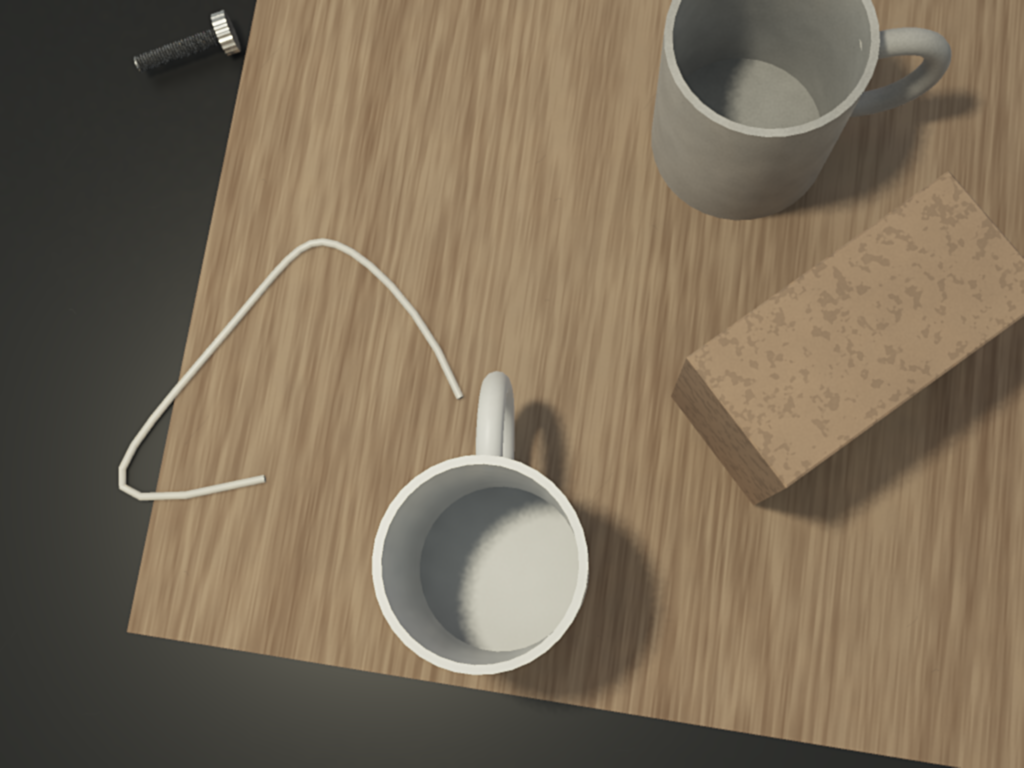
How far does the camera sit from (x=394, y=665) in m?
0.455

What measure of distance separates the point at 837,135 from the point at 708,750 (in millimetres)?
248

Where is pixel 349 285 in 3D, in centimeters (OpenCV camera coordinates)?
(-7.2, -4.4, 48.7)

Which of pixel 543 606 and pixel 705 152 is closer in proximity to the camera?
pixel 705 152

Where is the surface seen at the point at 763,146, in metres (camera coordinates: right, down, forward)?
(0.091, -0.086, 0.400)

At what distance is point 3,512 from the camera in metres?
0.480

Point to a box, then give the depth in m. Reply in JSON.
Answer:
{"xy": [852, 338], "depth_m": 0.385}

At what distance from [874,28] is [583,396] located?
0.182m

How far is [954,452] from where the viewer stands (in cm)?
45.5

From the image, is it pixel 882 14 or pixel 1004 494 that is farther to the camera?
pixel 882 14

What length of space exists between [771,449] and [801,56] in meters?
0.186

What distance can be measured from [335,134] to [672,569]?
245 mm

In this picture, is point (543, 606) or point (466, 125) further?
point (466, 125)

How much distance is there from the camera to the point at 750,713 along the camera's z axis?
0.442 meters

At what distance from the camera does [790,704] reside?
441 millimetres

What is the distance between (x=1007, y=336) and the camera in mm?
462

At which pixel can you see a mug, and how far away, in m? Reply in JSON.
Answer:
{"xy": [481, 554], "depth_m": 0.457}

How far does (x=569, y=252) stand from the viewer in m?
0.483

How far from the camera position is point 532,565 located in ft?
1.492
